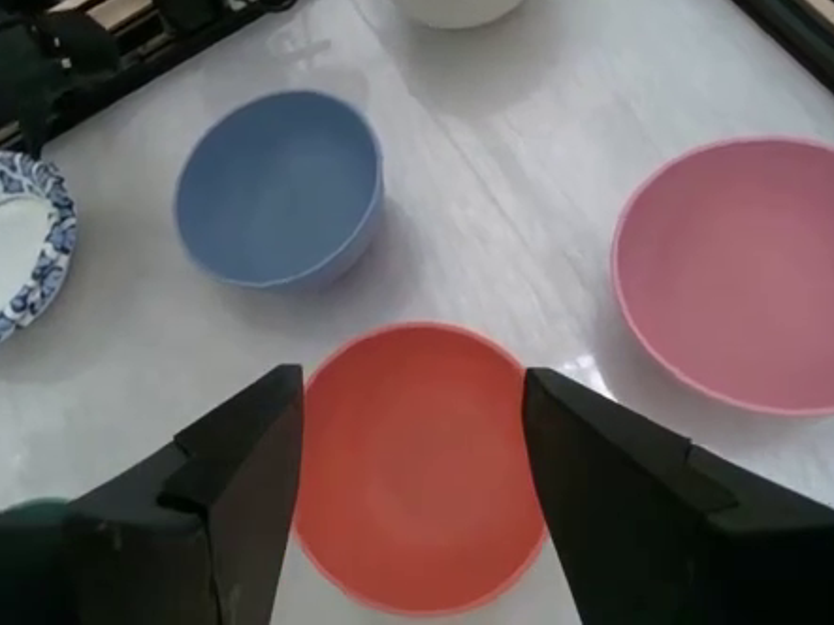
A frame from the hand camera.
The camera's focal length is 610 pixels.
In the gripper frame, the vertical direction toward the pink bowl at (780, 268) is down.
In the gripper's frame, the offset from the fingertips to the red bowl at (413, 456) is 2.6 cm right, 17.3 cm down and 21.8 cm forward.
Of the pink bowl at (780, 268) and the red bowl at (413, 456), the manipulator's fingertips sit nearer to the red bowl.
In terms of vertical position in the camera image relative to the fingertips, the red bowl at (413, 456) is further down.
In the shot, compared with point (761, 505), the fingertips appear higher.
